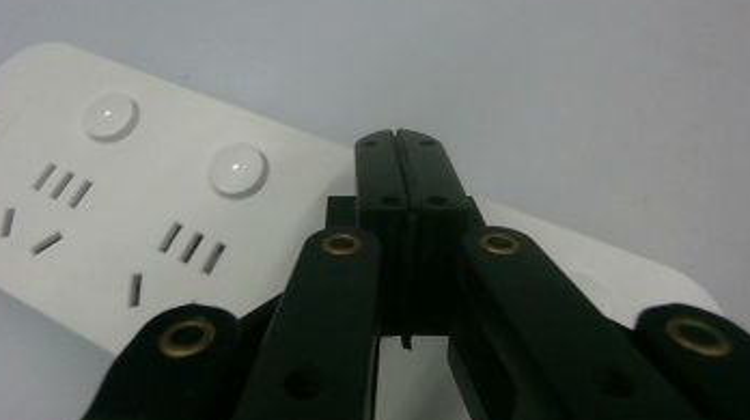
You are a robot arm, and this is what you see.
1. Would the strip have to move rightward in the image to sit directly above or below the round buttons at [238, 169]?
yes
2. Two claims: the round buttons at [238, 169] is to the left of the strip, or the round buttons at [238, 169] is to the right of the strip, from the camera's view. Which direction appears in the true claim: right or left?
right
